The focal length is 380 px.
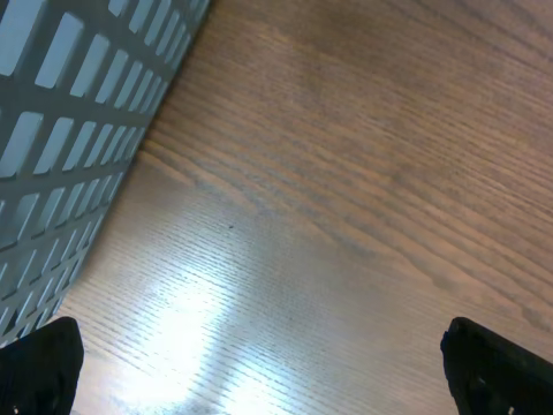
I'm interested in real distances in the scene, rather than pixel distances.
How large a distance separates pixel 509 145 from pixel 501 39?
84mm

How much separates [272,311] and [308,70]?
0.21 meters

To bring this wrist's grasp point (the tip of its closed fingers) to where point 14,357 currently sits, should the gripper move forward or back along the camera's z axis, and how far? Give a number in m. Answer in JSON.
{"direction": "back", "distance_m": 0.023}

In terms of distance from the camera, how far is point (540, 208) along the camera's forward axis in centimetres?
31.6

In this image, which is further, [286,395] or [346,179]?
[286,395]

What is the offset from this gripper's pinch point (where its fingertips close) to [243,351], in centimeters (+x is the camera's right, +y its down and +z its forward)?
(-2.4, 9.5, 24.0)

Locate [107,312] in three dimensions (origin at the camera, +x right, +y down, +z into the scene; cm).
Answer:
(-15.5, 9.7, 33.4)

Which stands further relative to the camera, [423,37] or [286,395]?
[286,395]

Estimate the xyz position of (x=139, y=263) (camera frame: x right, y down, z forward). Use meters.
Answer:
(-0.123, 0.050, 0.329)

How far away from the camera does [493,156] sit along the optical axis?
31.3 centimetres

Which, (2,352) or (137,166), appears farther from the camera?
(137,166)

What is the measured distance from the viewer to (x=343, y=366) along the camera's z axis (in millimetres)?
334

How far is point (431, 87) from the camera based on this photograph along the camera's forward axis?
30.8 centimetres

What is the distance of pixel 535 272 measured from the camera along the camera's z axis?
0.32m

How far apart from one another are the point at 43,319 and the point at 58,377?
8.74 inches

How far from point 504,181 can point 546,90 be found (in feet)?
0.26

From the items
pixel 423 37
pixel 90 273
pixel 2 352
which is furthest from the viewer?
pixel 90 273

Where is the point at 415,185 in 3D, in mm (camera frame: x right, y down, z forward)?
(115, -19, 317)

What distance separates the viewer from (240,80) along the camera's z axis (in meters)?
0.31

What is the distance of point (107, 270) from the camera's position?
330 mm

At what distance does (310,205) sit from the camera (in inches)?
12.62

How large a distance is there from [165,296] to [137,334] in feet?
0.15

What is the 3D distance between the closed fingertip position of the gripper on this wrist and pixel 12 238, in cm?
12.8

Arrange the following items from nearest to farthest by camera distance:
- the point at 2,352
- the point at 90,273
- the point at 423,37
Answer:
1. the point at 2,352
2. the point at 423,37
3. the point at 90,273

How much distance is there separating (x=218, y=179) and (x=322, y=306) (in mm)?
142

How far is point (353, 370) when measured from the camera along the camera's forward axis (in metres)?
0.33

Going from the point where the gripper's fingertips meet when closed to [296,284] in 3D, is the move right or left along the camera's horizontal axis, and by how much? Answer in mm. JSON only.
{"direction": "right", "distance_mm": 23}
